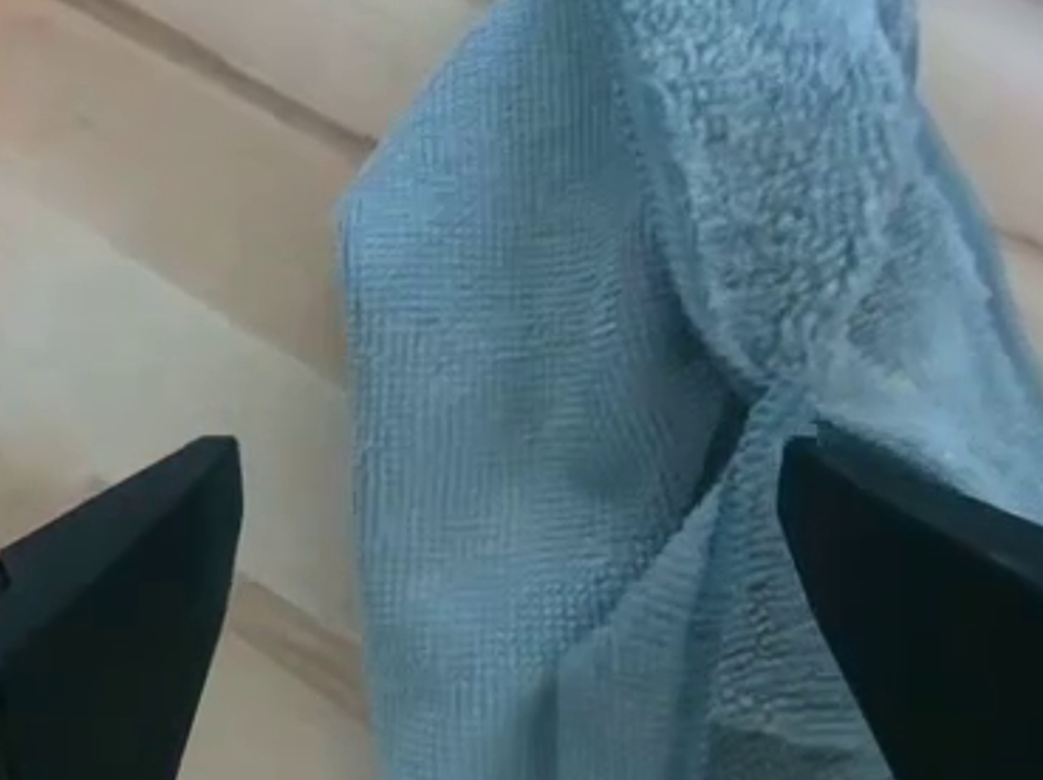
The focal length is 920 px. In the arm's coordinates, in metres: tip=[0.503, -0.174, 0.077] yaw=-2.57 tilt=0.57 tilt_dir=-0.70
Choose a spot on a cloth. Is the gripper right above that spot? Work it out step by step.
Cloth: at (685, 380)
Going straight down, the gripper lands at: (576, 486)
Offset right in the picture: about 0.019 m
Offset up in the picture: about 0.016 m
Picture right, in the arm's axes = (cos(yaw), sin(yaw)) = (cos(-2.57), sin(-2.57)) = (-0.841, -0.541)
Picture up, in the arm's axes = (-sin(yaw), cos(yaw)) = (0.541, -0.841)
Move = offset right * picture right + offset up * picture up = 0.019 * (-0.841, -0.541) + 0.016 * (0.541, -0.841) = (-0.007, -0.024) m
Target = tip + move = (0.503, -0.174) + (-0.007, -0.024) = (0.496, -0.198) m
Length of the move = sqrt((-0.007)^2 + (-0.024)^2) = 0.025 m
Lined up (within 0.02 m)? 0.025 >= 0.02, so no
